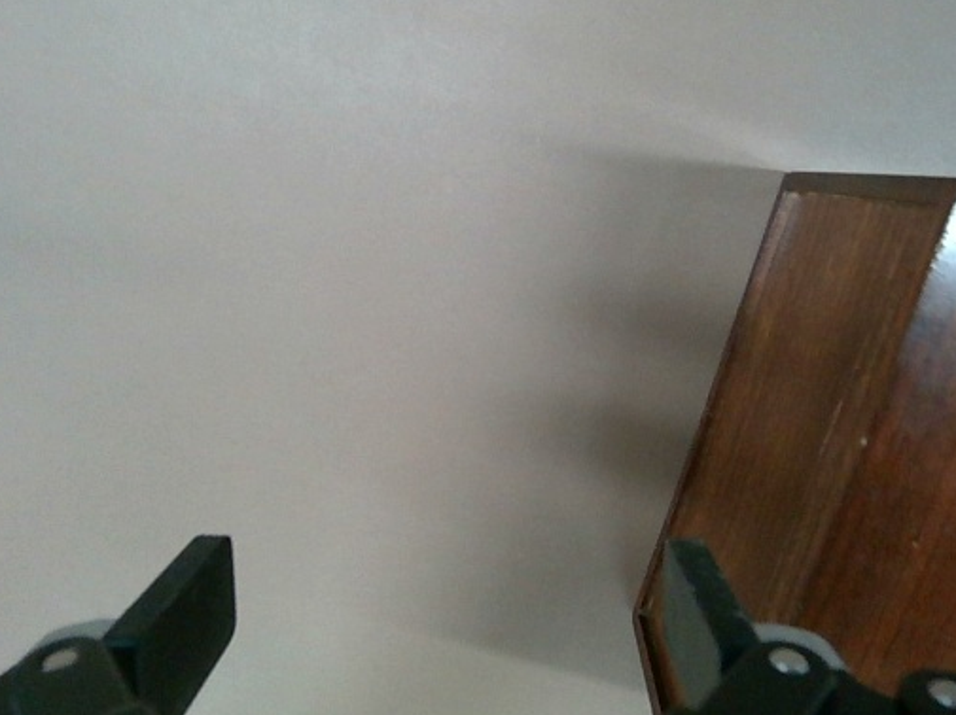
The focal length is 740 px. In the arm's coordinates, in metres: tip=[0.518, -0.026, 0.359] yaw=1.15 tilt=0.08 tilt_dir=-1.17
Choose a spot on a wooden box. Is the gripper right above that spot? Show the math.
Wooden box: at (905, 443)
Going straight down, the gripper lands at: (506, 313)
Error right in the picture ≈ 0.175 m
Error up in the picture ≈ -0.022 m
Picture right, in the arm's axes = (cos(yaw), sin(yaw)) = (cos(1.15), sin(1.15)) = (0.408, 0.913)
Picture up, in the arm's axes = (-sin(yaw), cos(yaw)) = (-0.913, 0.408)
Move = error right * picture right + error up * picture up = 0.175 * (0.408, 0.913) + (-0.022) * (-0.913, 0.408) = (0.091, 0.151) m
Target = tip + move = (0.518, -0.026) + (0.091, 0.151) = (0.609, 0.125) m
Distance to move = sqrt(0.091^2 + 0.151^2) = 0.176 m
Lined up (within 0.02 m)? 0.176 >= 0.02, so no
